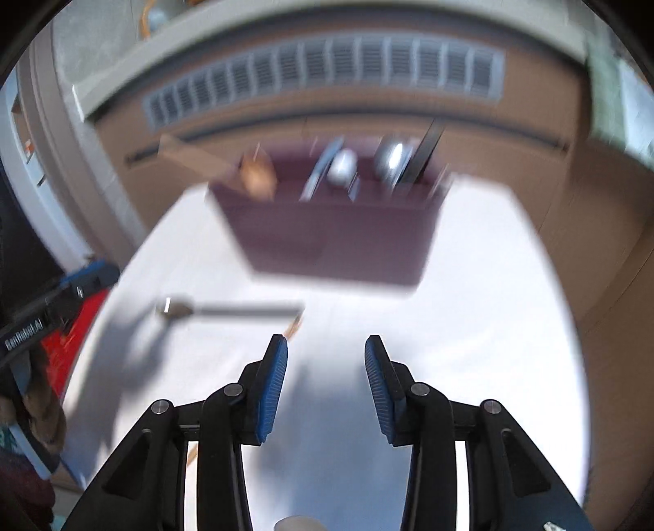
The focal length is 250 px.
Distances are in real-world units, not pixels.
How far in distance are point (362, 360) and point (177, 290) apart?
223mm

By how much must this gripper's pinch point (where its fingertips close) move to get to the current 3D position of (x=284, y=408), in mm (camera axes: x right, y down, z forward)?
(-32, 62, 40)

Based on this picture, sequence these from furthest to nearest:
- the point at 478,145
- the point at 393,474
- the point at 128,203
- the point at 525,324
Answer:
the point at 128,203, the point at 478,145, the point at 525,324, the point at 393,474

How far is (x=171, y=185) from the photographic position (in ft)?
1.461

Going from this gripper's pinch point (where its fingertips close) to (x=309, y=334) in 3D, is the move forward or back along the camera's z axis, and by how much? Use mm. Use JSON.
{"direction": "forward", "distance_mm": 79}

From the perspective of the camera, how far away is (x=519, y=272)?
216mm

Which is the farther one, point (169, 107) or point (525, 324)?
point (169, 107)

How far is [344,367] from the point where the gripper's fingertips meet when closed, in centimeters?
6.7

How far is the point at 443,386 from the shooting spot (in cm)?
16.3

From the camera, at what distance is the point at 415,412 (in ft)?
0.224

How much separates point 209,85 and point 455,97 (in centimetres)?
36.3

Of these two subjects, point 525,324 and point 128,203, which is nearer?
point 525,324

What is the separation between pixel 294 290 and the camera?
0.241 meters

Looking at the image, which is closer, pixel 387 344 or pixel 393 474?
pixel 393 474

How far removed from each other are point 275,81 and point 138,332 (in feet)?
1.227

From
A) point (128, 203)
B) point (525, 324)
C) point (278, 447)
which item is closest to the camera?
point (278, 447)

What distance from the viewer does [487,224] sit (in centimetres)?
26.8

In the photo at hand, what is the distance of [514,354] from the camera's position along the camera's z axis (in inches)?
6.47

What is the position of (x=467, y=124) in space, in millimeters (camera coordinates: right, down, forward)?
(205, -221, 270)

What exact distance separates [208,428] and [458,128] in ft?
1.334

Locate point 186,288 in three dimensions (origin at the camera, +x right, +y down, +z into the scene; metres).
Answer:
(-0.162, 0.013, 0.261)

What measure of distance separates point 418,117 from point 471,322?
28.1 centimetres

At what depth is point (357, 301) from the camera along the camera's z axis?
224 mm

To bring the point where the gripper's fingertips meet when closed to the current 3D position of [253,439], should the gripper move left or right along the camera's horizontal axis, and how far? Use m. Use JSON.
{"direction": "left", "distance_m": 0.023}

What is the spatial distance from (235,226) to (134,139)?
17.17 inches

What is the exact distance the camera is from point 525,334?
0.173m

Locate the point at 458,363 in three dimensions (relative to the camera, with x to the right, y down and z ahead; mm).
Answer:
(106, 68, 172)
